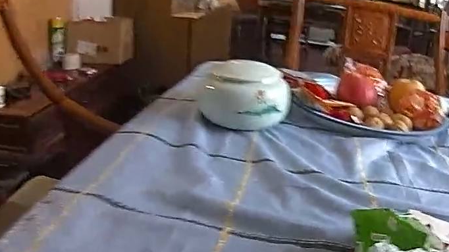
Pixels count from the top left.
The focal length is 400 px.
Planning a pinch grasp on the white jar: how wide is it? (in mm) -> About 137 mm.
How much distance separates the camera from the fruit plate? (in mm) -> About 611 mm.
